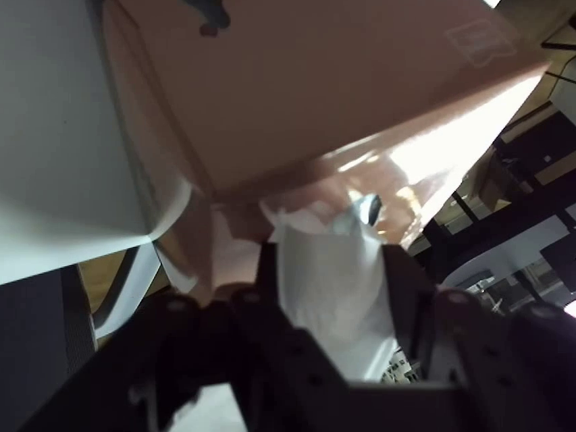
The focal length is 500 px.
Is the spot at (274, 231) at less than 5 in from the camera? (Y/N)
N
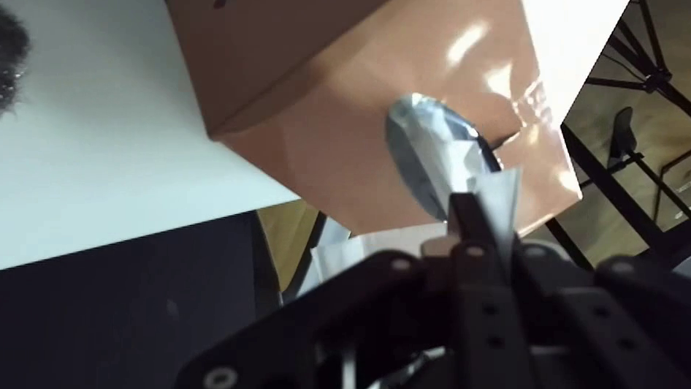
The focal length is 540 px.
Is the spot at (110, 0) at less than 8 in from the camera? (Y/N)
N
